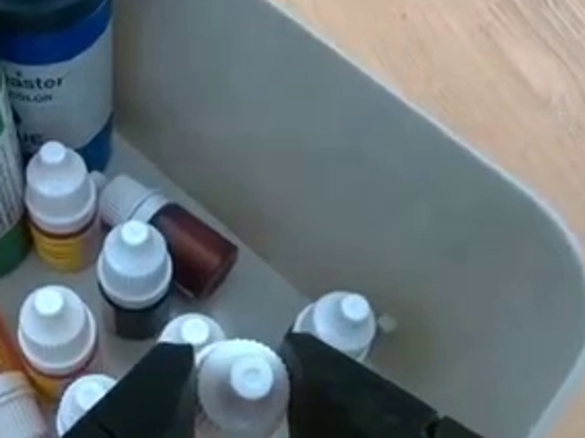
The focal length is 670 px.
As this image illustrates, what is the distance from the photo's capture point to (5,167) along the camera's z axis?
14.0cm

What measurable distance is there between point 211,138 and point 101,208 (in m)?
0.034

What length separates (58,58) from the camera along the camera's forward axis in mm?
142

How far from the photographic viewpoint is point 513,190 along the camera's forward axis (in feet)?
0.413

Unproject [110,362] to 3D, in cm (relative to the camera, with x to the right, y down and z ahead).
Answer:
(-4.8, 3.8, 17.3)

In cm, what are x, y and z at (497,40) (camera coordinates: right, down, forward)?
(7.5, -6.7, 27.1)

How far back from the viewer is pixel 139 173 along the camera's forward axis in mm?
201

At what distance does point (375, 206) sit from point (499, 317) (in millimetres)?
34

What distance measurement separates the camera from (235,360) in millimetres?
99

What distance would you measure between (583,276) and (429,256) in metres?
0.034

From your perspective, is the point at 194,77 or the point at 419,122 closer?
the point at 419,122

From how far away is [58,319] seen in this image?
0.442 ft

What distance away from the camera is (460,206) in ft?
0.445

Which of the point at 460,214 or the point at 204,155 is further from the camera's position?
the point at 204,155

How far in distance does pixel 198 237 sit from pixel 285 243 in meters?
0.023

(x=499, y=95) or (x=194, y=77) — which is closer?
(x=194, y=77)

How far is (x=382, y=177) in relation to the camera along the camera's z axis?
14.5 centimetres

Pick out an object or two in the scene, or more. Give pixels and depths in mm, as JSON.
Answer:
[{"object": "small white-capped bottle", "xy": [237, 383], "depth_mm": 97}]
